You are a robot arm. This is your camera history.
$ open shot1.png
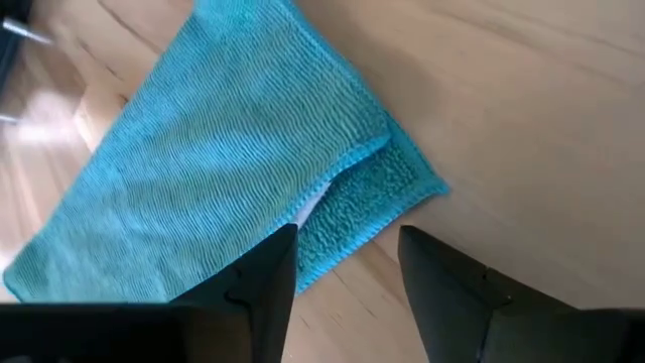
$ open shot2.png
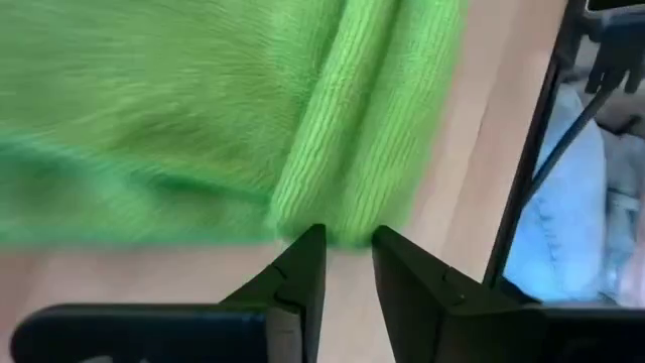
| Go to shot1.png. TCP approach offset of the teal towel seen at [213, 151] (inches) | 2 |
